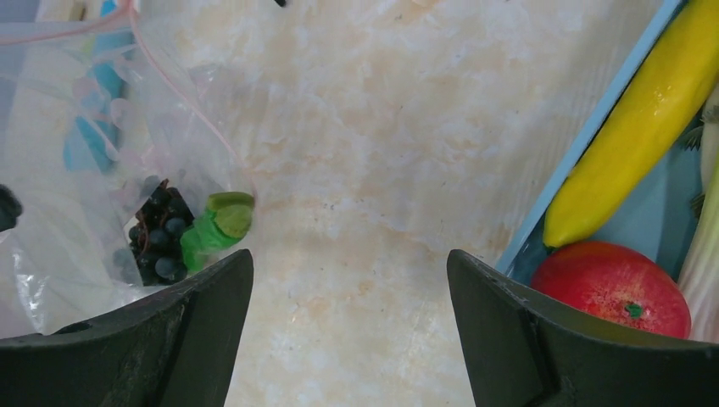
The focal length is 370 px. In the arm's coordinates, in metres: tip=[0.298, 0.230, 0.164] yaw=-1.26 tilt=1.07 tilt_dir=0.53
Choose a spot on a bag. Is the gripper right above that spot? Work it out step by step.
Bag: at (113, 142)
Going straight down, the gripper lands at: (424, 260)
Error right in the picture: about -0.360 m
Error up in the picture: about 0.136 m
Picture right, in the arm's axes = (cos(yaw), sin(yaw)) = (cos(-1.26), sin(-1.26)) = (0.306, -0.952)
Picture up, in the arm's axes = (-sin(yaw), cos(yaw)) = (0.952, 0.306)
Move = error right * picture right + error up * picture up = -0.360 * (0.306, -0.952) + 0.136 * (0.952, 0.306) = (0.019, 0.384) m
Target = tip + move = (0.298, 0.230) + (0.019, 0.384) = (0.317, 0.614) m
Distance to move = sqrt(0.019^2 + 0.384^2) = 0.384 m
Lined up (within 0.02 m)? 0.384 >= 0.02, so no
